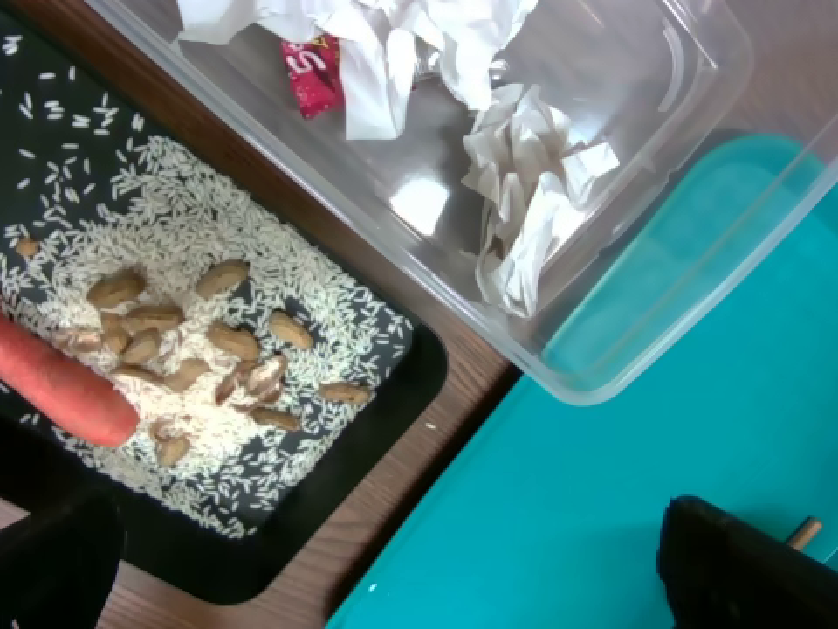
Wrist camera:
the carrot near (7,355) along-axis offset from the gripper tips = 0.156 m.
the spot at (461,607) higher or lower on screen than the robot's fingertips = Lower.
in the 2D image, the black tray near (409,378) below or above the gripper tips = Above.
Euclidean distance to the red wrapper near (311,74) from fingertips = 0.187 m.
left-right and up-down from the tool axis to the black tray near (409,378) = 0.009 m right, then 0.092 m down.
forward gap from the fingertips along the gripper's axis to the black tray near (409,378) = 0.189 m.
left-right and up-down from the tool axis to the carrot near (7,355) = 0.179 m left, then 0.060 m down.
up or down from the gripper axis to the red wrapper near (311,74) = Up.
